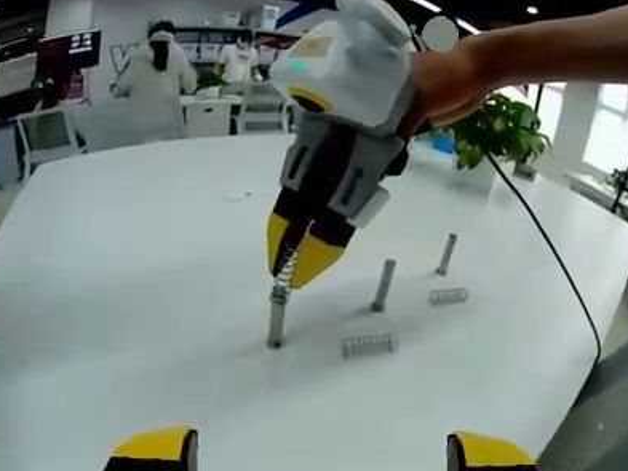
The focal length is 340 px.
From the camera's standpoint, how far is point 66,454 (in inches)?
6.02

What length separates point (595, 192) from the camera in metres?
2.477

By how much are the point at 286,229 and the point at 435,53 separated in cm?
17.5

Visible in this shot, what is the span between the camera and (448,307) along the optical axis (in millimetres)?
372

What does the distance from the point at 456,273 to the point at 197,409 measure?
37.8cm

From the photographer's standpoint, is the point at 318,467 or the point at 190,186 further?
the point at 190,186

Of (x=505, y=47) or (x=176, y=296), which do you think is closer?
(x=505, y=47)

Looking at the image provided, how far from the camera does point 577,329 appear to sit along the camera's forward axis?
0.355 meters

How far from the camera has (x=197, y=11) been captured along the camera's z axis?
4.671 m

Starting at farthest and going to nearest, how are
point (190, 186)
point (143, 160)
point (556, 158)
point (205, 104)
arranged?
point (556, 158) > point (205, 104) > point (143, 160) > point (190, 186)

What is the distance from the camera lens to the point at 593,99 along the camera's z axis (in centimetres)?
382.9

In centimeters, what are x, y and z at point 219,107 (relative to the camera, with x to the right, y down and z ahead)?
(-84.6, -116.9, 282.9)

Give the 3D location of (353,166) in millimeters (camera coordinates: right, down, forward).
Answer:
(26, -46, 222)

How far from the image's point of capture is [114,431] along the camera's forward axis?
0.598 feet

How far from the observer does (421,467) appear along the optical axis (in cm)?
18.8

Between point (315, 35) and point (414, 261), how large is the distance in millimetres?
359

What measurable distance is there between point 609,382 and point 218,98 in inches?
140.67

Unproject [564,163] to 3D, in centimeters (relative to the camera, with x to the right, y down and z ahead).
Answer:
(416.5, -137.9, 447.9)

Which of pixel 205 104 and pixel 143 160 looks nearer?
pixel 143 160

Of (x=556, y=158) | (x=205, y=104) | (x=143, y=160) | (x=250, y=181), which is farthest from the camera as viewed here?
(x=556, y=158)

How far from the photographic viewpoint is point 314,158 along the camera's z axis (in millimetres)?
244

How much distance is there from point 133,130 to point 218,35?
4983mm

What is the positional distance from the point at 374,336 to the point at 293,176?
6.37 inches
